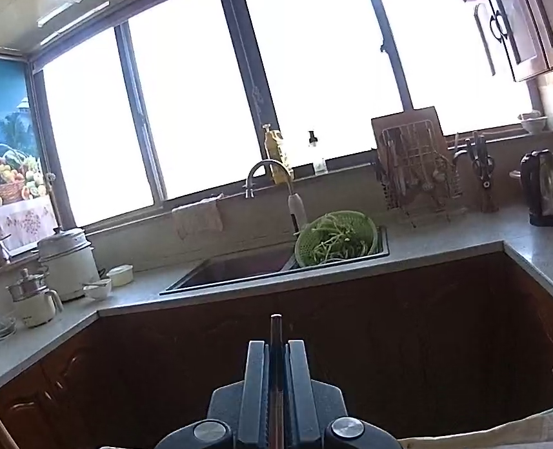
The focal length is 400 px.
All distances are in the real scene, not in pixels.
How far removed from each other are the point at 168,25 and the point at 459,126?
5.101 feet

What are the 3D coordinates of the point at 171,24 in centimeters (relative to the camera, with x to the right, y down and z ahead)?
(-55.7, -108.2, 189.7)

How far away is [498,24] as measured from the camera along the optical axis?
1157mm

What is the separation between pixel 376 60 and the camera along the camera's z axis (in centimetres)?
169.6

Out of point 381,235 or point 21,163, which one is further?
point 21,163

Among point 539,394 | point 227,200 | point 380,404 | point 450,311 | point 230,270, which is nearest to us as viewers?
point 539,394

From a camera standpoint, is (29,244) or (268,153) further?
(29,244)

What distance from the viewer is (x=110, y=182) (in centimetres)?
212.3

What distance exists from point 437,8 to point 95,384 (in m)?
2.182

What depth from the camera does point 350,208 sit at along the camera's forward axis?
64.27 inches

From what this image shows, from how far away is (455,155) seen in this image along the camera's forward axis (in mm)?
1364

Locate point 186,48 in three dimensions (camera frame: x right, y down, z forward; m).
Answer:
(-0.466, -0.925, 1.903)

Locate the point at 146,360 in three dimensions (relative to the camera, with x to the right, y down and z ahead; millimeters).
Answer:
(-491, 511, 1384)

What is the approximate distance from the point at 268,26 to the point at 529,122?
1291 millimetres

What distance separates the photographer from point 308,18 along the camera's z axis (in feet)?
5.683

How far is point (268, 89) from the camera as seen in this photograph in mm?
1832

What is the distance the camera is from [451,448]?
1.320 feet

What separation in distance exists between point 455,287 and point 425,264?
4.67 inches

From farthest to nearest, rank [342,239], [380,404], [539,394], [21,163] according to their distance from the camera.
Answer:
[21,163]
[342,239]
[380,404]
[539,394]

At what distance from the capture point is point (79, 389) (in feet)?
3.904

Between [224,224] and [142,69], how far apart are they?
101.0 cm

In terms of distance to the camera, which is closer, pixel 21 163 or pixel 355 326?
pixel 355 326

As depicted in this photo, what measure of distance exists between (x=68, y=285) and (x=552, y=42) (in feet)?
6.614
